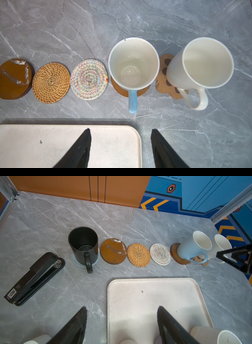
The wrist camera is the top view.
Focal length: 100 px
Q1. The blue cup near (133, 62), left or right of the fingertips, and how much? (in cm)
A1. right: 2.9 centimeters

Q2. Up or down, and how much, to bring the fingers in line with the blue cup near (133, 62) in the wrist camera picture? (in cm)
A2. up: 1.4 centimeters

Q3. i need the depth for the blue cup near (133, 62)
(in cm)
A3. 23.9 centimeters

